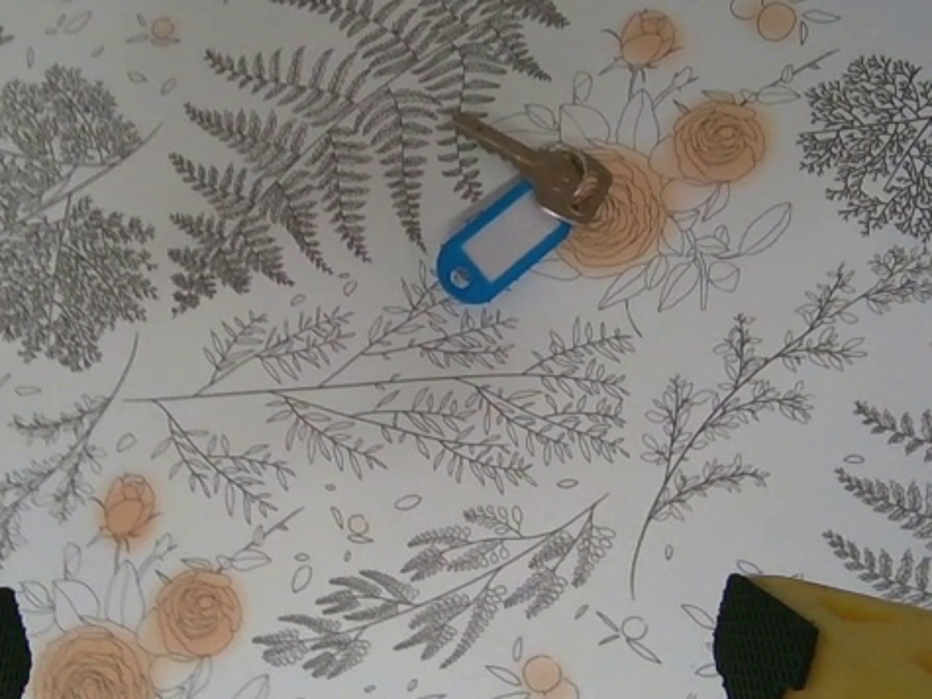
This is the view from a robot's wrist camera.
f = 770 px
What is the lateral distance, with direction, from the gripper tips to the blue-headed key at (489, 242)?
It's 3.9 cm right.
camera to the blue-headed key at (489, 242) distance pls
It's about 23.0 cm away.
